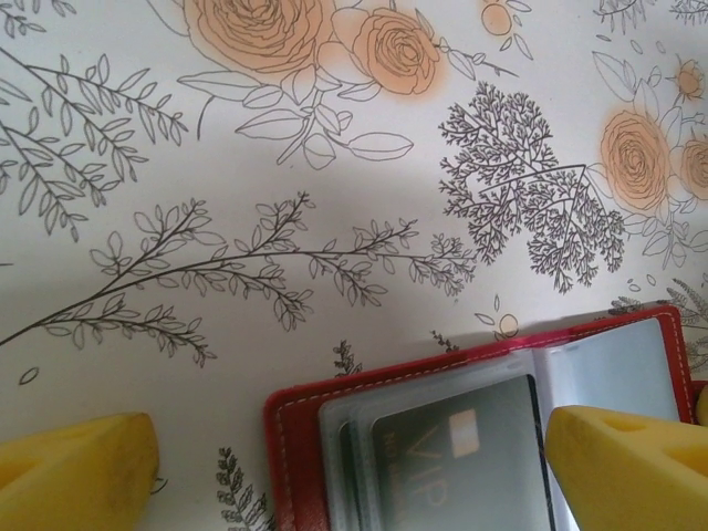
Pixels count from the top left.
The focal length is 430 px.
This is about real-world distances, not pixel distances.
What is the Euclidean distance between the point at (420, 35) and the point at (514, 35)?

3.9 cm

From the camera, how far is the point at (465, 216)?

13.2 cm

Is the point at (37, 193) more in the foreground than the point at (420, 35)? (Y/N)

Y

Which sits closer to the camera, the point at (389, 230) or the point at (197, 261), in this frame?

The point at (197, 261)

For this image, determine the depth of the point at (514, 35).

14.7 cm

